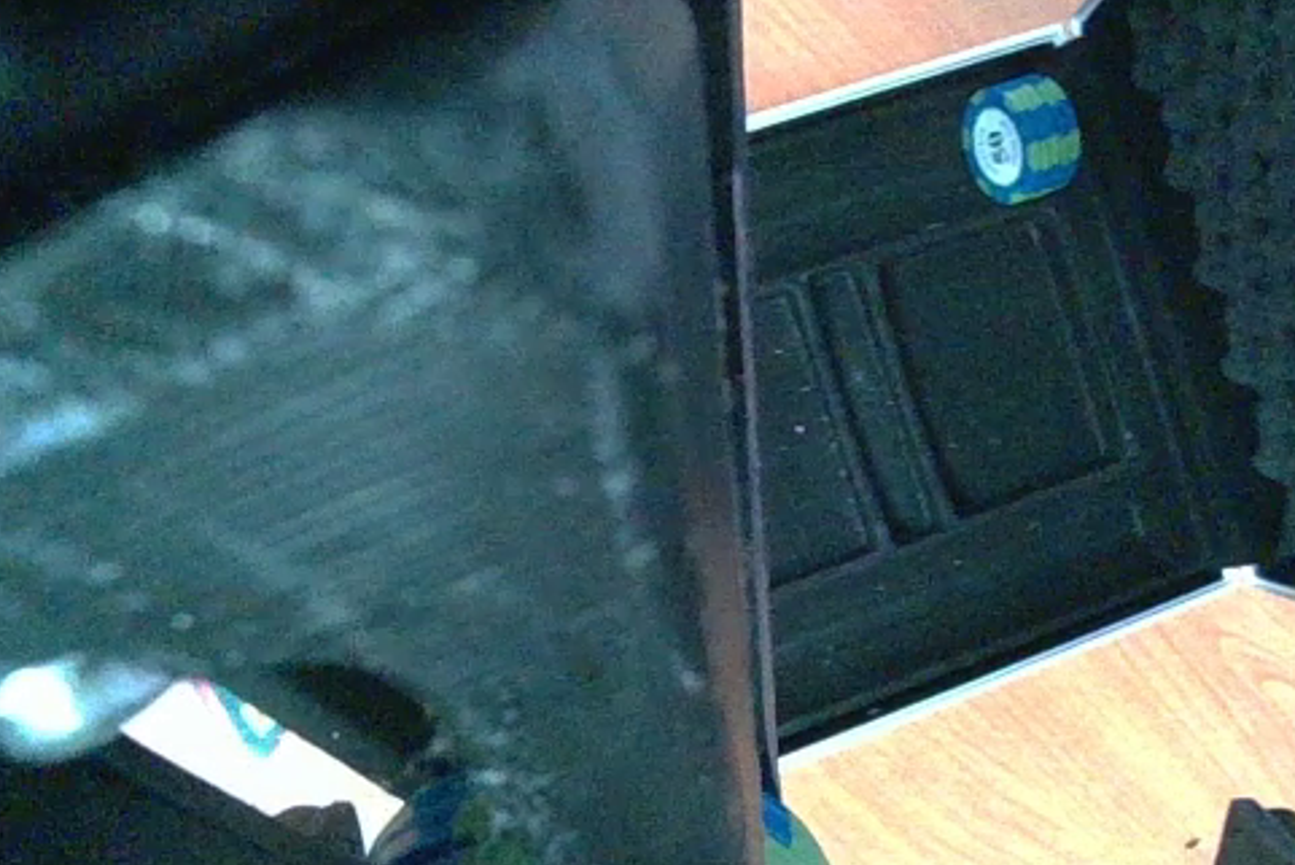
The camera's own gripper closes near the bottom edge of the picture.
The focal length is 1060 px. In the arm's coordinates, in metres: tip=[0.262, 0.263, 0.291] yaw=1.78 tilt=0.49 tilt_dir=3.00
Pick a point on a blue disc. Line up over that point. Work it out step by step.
Blue disc: at (1019, 130)
Going straight down, the gripper lands at: (788, 860)
Offset right in the picture: about 0.118 m
Offset up in the picture: about 0.154 m
Picture right, in the arm's axes = (cos(yaw), sin(yaw)) = (cos(1.78), sin(1.78)) = (-0.208, 0.978)
Picture up, in the arm's axes = (-sin(yaw), cos(yaw)) = (-0.978, -0.208)
Move = offset right * picture right + offset up * picture up = 0.118 * (-0.208, 0.978) + 0.154 * (-0.978, -0.208) = (-0.175, 0.083) m
Goal = tip + move = (0.262, 0.263) + (-0.175, 0.083) = (0.087, 0.346) m
Length of the move = sqrt((-0.175)^2 + 0.083^2) = 0.194 m
Already lined up (within 0.02 m)? 0.194 >= 0.02, so no
